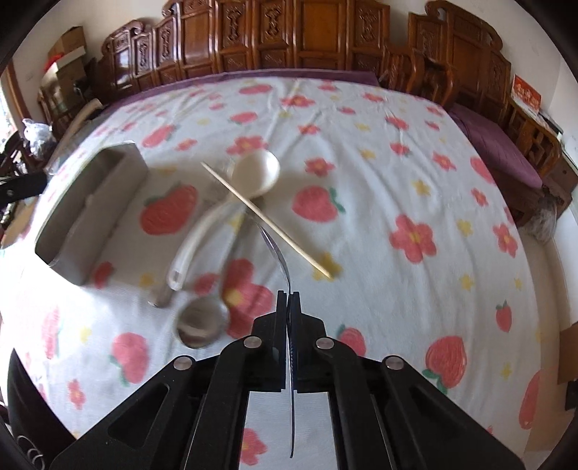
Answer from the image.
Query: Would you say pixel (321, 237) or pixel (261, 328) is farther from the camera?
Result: pixel (321, 237)
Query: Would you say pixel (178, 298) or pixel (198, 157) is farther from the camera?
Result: pixel (198, 157)
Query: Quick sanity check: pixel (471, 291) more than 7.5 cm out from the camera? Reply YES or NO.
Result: YES
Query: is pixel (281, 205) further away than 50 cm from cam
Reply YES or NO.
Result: NO
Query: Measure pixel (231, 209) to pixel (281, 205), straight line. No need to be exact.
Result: approximately 5 cm
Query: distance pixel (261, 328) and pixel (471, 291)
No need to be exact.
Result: approximately 21 cm
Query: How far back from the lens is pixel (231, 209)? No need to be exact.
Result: approximately 23 cm
